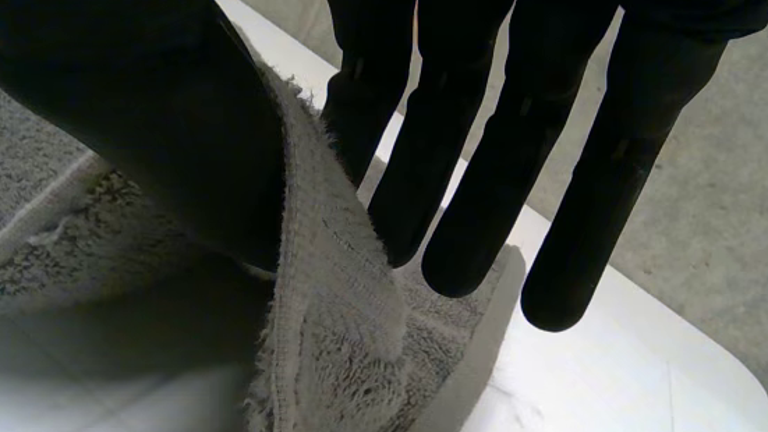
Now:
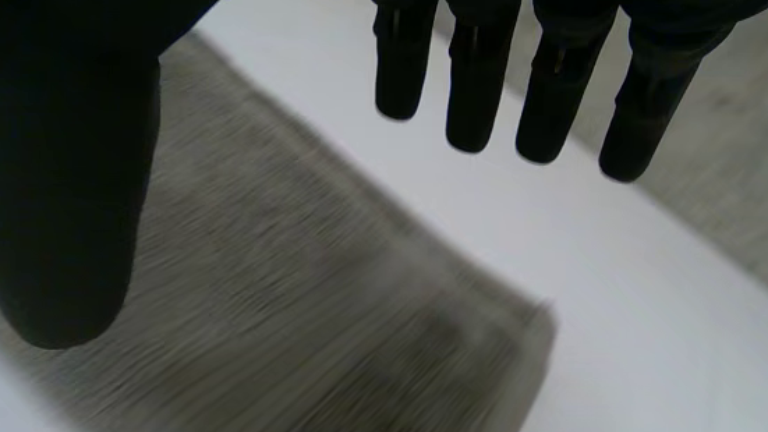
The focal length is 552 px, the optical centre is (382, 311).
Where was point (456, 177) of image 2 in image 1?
hidden
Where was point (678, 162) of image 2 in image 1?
hidden
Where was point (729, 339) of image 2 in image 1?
[674, 371]
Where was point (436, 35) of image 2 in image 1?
hidden
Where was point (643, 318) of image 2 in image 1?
[597, 351]
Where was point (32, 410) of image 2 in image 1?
out of view
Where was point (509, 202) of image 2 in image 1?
hidden
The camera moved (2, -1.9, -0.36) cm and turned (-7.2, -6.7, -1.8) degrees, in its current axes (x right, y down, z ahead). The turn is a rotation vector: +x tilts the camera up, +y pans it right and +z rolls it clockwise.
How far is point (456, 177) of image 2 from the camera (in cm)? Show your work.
Same point in image 1: hidden, so can't triangulate
Estimated depth ≈ 40.0 cm
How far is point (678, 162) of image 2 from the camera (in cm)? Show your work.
Same point in image 1: hidden, so can't triangulate
Estimated depth ≈ 56.0 cm
